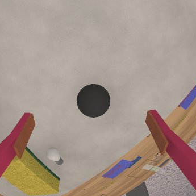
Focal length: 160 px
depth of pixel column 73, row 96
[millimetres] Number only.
191
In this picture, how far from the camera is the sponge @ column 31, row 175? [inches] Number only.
8.5
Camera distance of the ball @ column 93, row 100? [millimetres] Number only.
156
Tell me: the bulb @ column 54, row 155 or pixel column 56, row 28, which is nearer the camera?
pixel column 56, row 28
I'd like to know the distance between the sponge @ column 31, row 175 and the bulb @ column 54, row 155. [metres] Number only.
0.058
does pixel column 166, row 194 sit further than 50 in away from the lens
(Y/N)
Y
